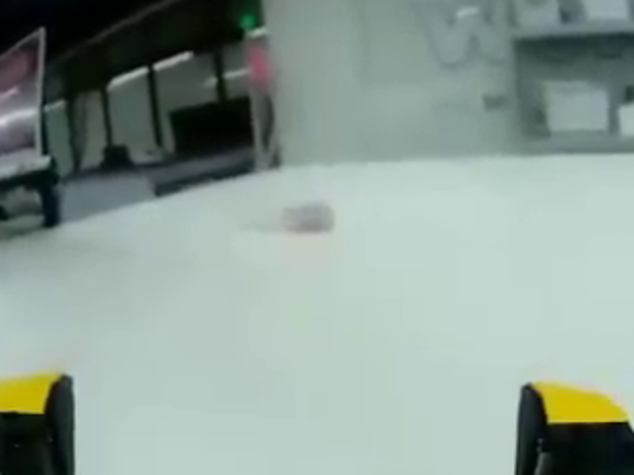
How far is the screen at pixel (13,100) from where the picture was taken? Reply in plain English. Approximately 65.4 cm.
What depth does the camera see the bag at pixel (305,218) at? Reply in plain English. It's about 54.4 cm away.
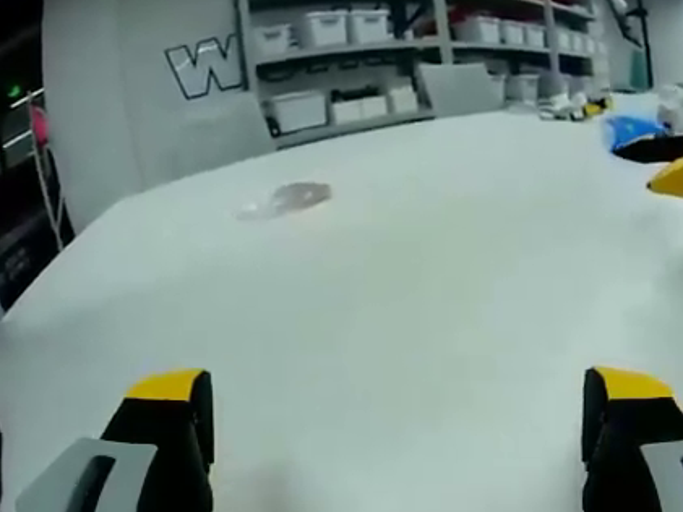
How far is the white table at pixel (408,307) from where the picture was taken? Reply in plain English. Approximately 22.4 cm.
What depth does the camera see point (305,120) at? Reply in plain English. It's about 244.9 cm away.
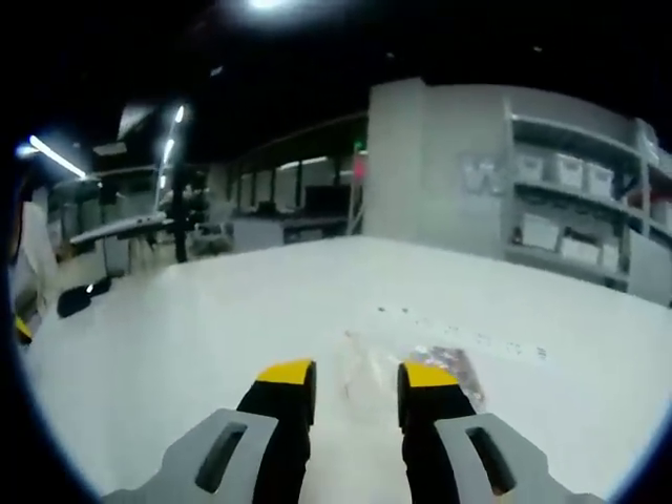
How far is the resealable bag at pixel (466,370) from where the picture was taken? Reply in plain English. Approximately 15.0 cm.
What depth does the camera see point (405,150) at? Reply in plain English. It's about 230.2 cm away.
